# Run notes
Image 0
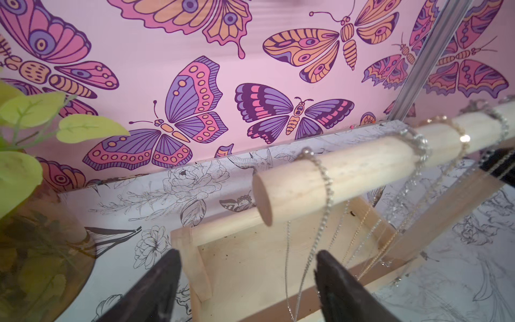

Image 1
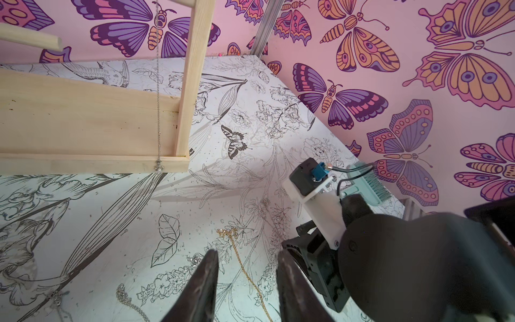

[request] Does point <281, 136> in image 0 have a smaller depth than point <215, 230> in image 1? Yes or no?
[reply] No
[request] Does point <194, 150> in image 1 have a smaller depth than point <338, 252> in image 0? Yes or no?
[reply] No
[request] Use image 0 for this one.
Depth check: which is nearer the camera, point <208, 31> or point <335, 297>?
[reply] Point <335, 297>
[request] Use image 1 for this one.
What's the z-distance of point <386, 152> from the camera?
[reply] 55.4 cm
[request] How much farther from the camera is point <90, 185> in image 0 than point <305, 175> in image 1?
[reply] 18.3 cm
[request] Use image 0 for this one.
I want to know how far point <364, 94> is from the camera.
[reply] 54.0 cm
